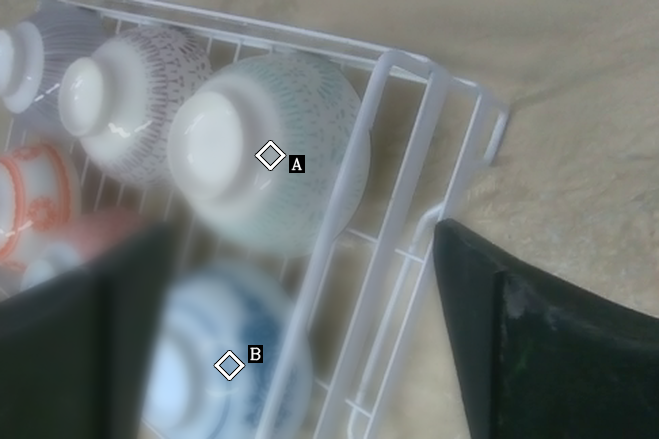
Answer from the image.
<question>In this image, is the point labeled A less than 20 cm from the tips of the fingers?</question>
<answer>yes</answer>
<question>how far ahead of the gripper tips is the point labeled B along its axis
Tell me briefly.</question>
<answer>1.2 cm.</answer>
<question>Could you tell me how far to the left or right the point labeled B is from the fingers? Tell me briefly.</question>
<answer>3.7 cm left, approximately.</answer>
